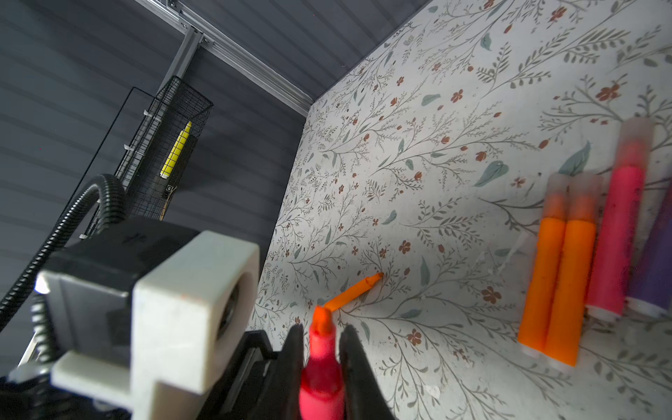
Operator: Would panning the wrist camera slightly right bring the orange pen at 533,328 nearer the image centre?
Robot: Yes
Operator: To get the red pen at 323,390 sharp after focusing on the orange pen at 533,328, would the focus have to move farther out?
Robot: No
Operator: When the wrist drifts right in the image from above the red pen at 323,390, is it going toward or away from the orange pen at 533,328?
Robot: Toward
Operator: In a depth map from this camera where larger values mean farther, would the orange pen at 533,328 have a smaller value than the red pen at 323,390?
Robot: No
